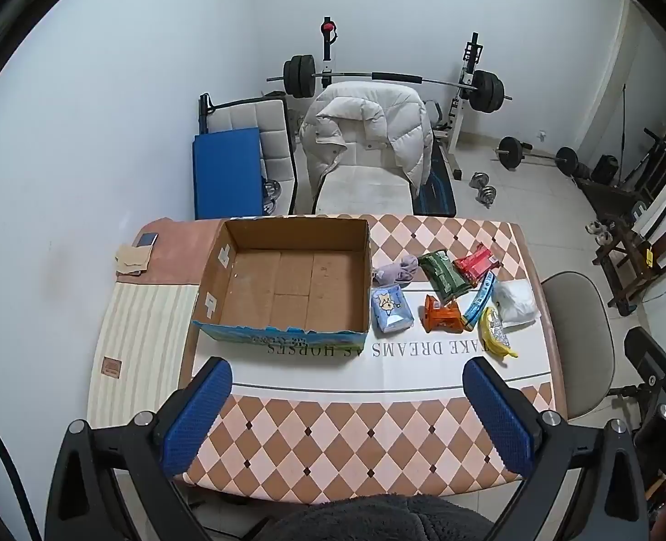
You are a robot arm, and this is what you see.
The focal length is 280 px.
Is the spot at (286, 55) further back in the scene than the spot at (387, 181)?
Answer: yes
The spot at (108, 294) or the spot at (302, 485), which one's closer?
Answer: the spot at (302, 485)
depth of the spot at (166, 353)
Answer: 55.1 cm
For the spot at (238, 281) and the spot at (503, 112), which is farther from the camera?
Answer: the spot at (503, 112)
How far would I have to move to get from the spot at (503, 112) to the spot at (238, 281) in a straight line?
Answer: 248.2 cm
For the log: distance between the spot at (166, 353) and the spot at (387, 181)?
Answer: 111.9 cm
